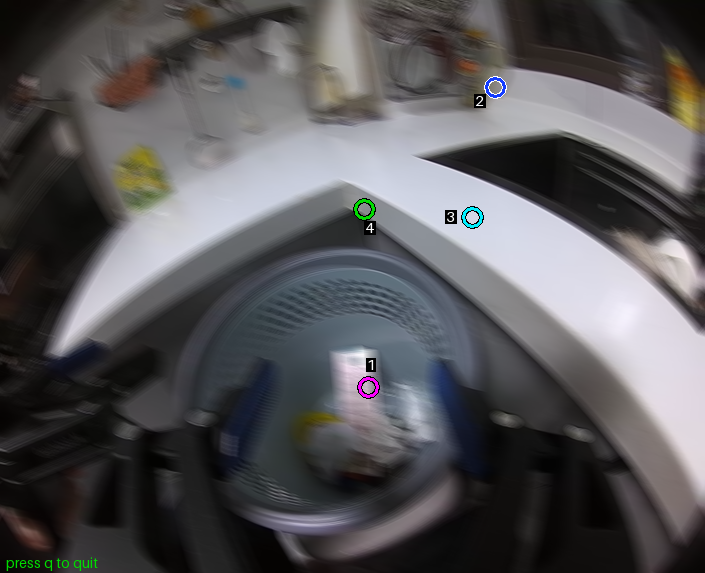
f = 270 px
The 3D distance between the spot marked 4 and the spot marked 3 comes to twelve centimetres.
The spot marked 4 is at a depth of twenty-six centimetres.
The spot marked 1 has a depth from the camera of thirty-seven centimetres.
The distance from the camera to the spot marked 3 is seventeen centimetres.
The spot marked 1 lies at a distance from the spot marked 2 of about eighty centimetres.
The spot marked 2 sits forty-nine centimetres from the camera.
